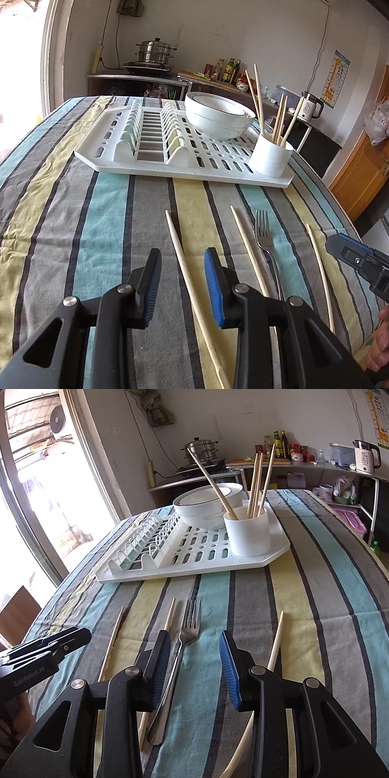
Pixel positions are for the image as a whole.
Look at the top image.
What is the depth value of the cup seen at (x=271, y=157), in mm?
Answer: 290 mm
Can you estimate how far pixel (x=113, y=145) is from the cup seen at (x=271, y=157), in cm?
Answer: 26.2 cm
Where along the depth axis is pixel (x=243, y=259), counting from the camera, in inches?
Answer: 7.3 in
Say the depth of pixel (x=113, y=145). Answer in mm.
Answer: 267 mm
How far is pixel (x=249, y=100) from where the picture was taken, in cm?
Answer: 151.5 cm
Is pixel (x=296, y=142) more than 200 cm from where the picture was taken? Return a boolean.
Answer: false
